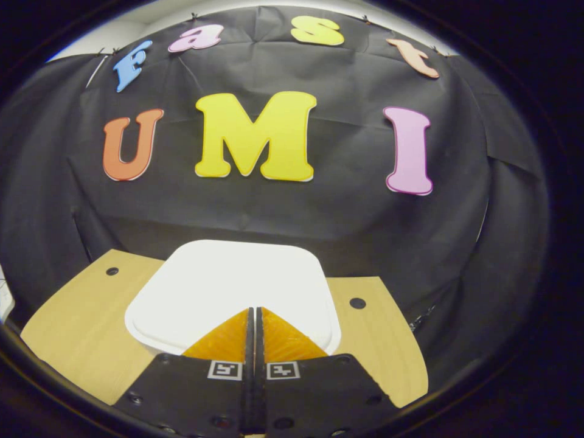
Along the camera's viewing axis, the point at (378, 264) is 62.5cm out.
Measured from the camera, the point at (193, 95) is 44.4cm away.
Along the camera's viewing axis, the point at (277, 371) is 5.8cm out.
By my estimate, the point at (118, 286) is 41.0cm from the camera.
The distance of the point at (378, 264) from the point at (327, 371) is about 64.0cm.
The distance of the point at (238, 216) from the point at (277, 371) is about 52.3cm.
